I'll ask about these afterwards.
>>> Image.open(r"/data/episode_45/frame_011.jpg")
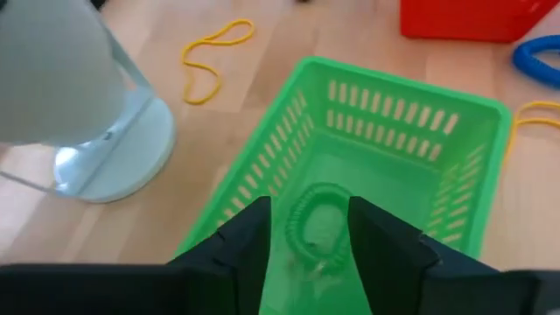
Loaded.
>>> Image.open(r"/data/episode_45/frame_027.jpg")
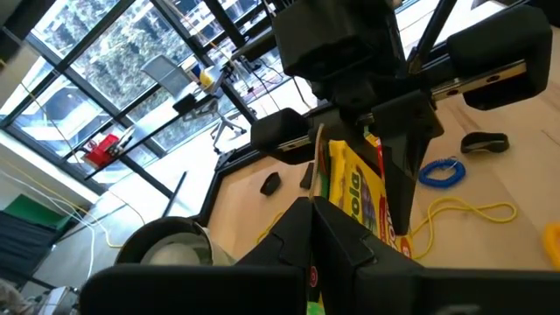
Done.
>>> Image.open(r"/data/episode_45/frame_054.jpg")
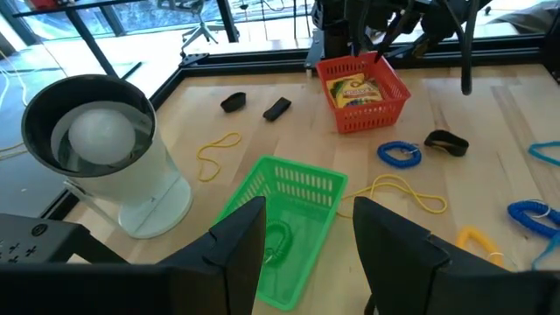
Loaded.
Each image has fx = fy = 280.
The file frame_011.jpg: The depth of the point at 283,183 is 188 millimetres.
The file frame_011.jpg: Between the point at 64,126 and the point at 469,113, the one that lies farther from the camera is the point at 64,126.
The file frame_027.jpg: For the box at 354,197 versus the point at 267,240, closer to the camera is the point at 267,240.
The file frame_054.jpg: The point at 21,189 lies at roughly 1820 millimetres from the camera.
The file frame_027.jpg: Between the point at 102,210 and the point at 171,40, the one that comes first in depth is the point at 171,40.
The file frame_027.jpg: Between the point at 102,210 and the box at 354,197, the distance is 4703 millimetres.
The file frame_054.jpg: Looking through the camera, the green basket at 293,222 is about 345 millimetres away.
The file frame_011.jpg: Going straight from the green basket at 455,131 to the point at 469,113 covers 14 millimetres.
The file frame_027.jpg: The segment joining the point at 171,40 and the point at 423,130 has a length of 3445 millimetres.
